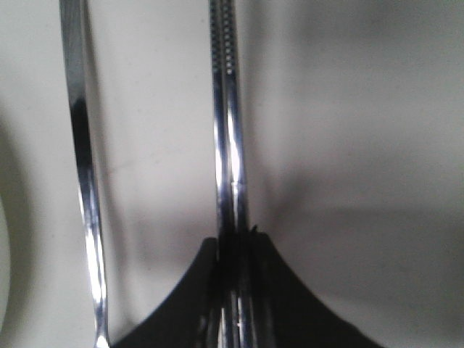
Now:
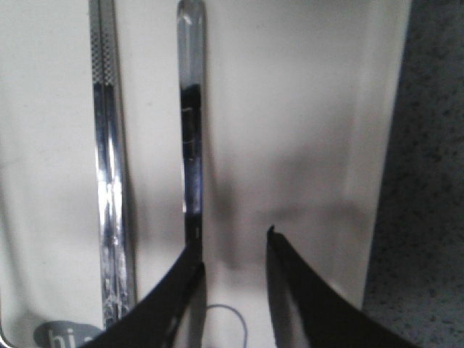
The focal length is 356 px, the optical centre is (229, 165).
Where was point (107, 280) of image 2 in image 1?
hidden
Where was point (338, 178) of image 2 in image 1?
out of view
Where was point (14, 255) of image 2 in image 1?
[119, 260]
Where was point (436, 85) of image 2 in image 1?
out of view
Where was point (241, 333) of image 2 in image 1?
out of view
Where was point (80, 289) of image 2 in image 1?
hidden
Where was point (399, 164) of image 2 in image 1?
out of view
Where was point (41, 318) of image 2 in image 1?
hidden
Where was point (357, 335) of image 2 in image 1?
on the gripper
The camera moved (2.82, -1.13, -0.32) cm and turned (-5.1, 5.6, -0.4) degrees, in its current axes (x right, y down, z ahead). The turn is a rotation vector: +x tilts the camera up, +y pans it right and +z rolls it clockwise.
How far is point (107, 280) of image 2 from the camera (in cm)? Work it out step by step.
Same point in image 1: hidden, so can't triangulate
Depth ≈ 14.5 cm
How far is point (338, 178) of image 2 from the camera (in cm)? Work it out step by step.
Same point in image 1: out of view, so can't triangulate
Depth ≈ 13.3 cm
